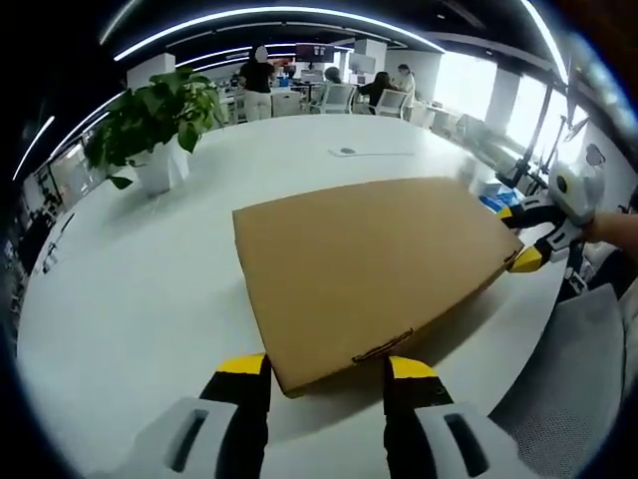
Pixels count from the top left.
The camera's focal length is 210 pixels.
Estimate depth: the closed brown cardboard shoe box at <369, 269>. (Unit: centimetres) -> 13.7
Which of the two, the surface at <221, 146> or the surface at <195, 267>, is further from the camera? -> surface at <221, 146>
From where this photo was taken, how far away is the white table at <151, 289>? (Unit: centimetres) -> 21.2
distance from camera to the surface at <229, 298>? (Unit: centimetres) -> 21.9
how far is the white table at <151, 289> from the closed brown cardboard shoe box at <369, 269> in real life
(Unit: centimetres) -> 28.6
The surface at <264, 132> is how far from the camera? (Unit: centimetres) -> 63.9
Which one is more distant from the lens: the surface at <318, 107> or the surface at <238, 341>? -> surface at <318, 107>
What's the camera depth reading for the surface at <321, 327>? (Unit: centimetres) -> 11.0
